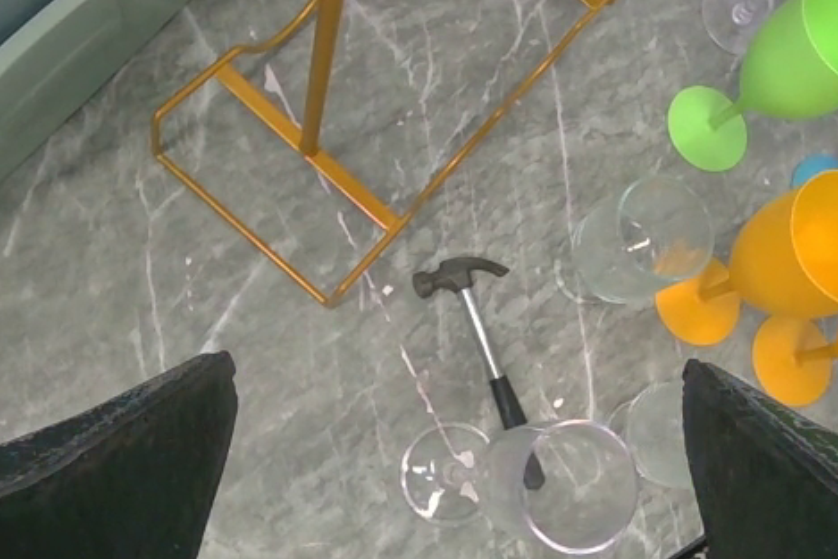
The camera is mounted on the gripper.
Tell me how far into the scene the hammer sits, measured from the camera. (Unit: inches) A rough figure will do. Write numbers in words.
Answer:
twenty-one inches
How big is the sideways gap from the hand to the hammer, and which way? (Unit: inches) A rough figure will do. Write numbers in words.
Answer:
one inch left
